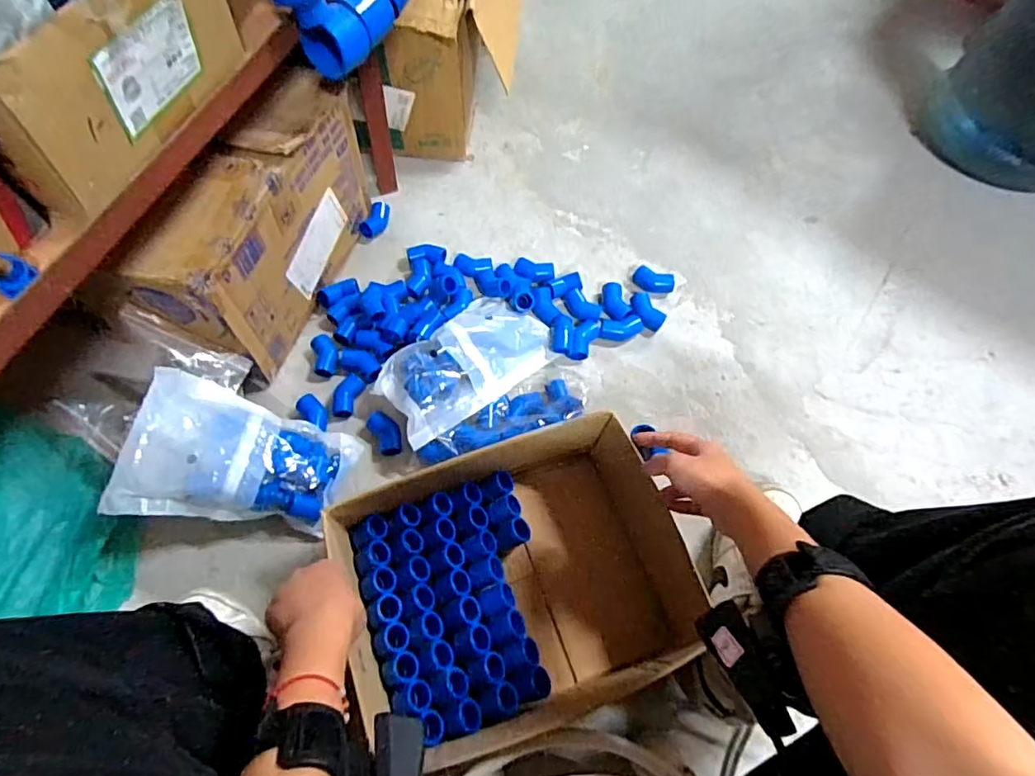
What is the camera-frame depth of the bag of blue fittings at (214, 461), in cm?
60.9
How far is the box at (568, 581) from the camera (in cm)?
55.7
